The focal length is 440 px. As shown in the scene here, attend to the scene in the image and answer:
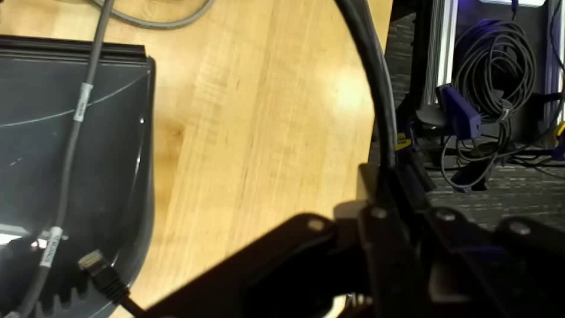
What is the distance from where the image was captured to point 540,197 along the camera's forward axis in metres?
2.135

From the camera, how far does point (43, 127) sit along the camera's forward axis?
311mm

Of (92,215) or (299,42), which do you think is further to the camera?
(299,42)

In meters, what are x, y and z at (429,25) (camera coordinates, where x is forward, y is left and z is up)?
(0.624, -0.215, 0.195)

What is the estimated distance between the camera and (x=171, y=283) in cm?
35.6

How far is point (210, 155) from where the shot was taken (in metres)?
0.368

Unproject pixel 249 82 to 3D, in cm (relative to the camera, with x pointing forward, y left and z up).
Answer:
(38.2, 2.8, 6.6)

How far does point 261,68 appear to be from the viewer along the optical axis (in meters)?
0.387

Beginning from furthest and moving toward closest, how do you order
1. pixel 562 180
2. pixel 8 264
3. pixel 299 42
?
pixel 562 180, pixel 299 42, pixel 8 264

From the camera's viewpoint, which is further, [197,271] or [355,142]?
[355,142]

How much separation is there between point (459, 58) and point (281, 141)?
1.189ft

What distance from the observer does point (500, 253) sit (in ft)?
0.325

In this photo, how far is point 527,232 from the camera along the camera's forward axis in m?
0.113

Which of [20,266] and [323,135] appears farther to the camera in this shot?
[323,135]

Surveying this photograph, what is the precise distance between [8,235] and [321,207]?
0.242 m

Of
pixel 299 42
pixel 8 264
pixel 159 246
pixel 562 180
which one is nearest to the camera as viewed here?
pixel 8 264

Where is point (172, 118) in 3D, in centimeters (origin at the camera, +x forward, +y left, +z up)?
(35.5, 8.7, 3.2)

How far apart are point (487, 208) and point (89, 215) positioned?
198.2 cm

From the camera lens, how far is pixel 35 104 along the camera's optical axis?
0.308 metres

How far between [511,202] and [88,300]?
2158mm

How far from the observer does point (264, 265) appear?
0.102m

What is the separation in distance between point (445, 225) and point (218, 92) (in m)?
0.280

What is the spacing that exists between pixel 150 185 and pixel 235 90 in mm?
116
